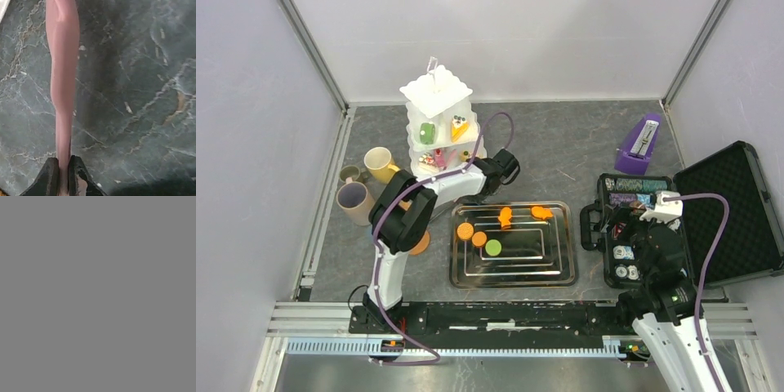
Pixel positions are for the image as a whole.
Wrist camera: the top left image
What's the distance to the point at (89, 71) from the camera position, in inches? about 5 in
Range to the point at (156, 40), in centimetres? about 12 cm
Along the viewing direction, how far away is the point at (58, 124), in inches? about 5 in
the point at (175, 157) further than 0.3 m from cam no
